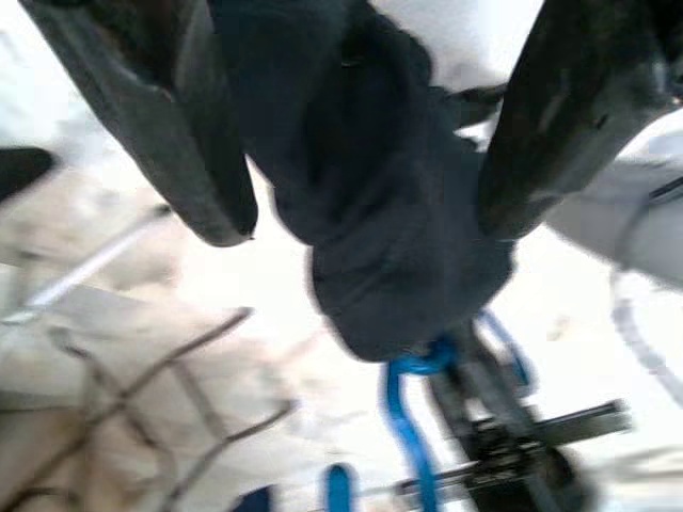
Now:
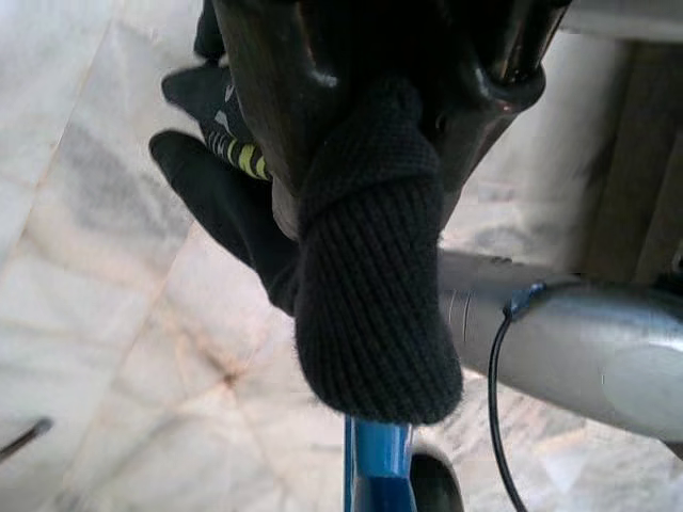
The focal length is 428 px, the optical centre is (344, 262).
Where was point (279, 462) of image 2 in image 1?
hidden
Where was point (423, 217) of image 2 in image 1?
on the gripper
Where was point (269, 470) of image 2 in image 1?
hidden
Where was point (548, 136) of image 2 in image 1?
out of view
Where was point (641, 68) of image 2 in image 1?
out of view
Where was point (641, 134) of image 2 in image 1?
out of view
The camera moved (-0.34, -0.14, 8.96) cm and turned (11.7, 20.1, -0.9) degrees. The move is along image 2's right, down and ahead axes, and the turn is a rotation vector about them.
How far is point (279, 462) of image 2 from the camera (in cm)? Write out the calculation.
In image 1: hidden, so can't triangulate
Depth ≈ 107.7 cm
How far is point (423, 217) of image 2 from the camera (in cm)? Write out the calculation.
In image 1: it moves with the camera, so can't triangulate
Depth ≈ 5.3 cm
